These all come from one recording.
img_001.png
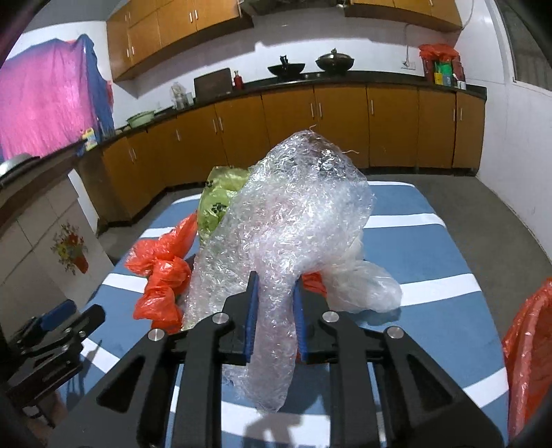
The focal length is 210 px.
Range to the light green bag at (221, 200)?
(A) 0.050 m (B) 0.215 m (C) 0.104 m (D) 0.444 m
B
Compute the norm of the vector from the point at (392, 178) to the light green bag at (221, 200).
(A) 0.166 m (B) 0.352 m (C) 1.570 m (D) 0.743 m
C
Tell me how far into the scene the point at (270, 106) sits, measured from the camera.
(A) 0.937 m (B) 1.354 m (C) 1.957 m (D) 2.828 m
B
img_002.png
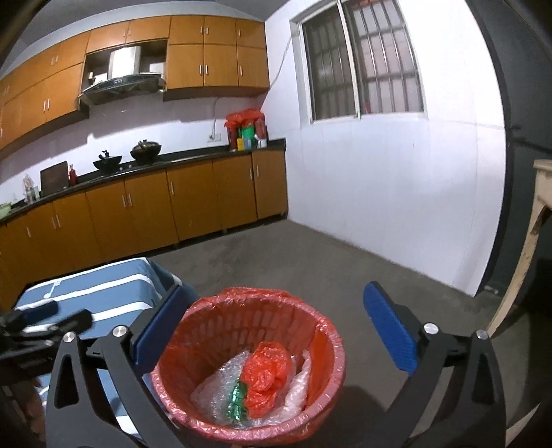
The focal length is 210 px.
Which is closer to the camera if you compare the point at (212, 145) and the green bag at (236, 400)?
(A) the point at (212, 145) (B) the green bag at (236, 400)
B
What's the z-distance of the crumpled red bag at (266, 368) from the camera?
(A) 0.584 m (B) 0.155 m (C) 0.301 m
C
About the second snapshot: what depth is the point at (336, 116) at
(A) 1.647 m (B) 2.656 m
A
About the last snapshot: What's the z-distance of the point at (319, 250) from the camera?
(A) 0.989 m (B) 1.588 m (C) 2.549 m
B
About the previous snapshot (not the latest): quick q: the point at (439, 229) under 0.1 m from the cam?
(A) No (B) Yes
A
